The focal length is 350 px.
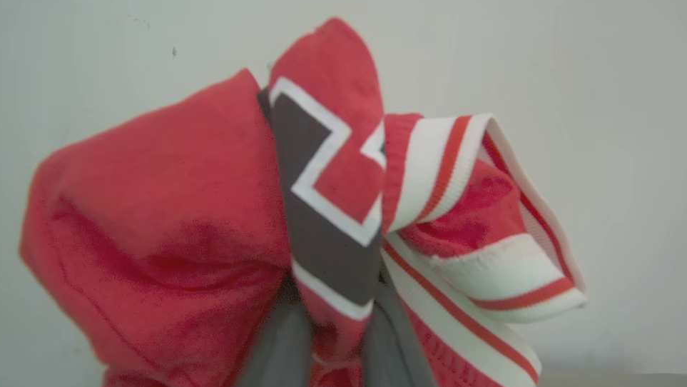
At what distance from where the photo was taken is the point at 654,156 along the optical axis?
47.1cm

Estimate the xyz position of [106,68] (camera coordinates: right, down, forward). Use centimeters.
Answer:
(-23.0, -12.2, 33.7)

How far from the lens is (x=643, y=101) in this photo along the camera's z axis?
0.44m

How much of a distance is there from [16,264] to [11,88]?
0.19 m

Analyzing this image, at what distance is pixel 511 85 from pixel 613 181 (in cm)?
21.7

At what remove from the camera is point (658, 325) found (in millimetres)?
603

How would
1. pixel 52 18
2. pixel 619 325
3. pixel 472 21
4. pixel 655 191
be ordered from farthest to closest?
pixel 619 325 > pixel 655 191 > pixel 472 21 > pixel 52 18

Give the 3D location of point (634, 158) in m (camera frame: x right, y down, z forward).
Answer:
(0.398, -0.049, 0.466)

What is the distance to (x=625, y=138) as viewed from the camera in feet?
1.49

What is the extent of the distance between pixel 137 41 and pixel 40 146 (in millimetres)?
147

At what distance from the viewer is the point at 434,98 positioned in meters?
0.40

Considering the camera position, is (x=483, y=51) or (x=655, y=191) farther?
(x=655, y=191)

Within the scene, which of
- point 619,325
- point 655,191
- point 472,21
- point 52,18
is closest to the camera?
point 52,18

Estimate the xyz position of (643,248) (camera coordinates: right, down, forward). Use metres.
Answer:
(0.466, 0.085, 0.523)

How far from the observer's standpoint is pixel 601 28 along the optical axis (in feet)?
1.34

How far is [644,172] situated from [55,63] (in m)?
0.72

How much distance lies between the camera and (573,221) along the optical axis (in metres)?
0.48

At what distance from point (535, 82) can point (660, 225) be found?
0.33m

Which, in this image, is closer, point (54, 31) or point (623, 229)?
point (54, 31)

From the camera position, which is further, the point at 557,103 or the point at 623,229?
the point at 623,229

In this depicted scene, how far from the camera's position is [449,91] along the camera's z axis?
40.2cm

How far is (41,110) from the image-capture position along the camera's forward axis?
335mm

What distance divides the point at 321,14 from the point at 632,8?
1.215 feet
